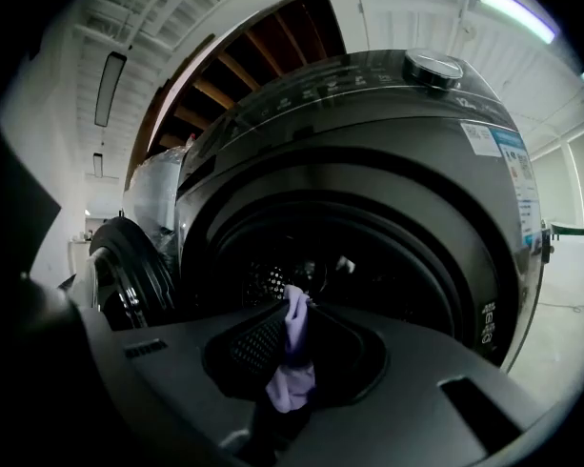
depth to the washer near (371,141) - 9.2 cm
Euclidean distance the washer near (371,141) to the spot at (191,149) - 34.0 cm
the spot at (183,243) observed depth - 23.6 cm
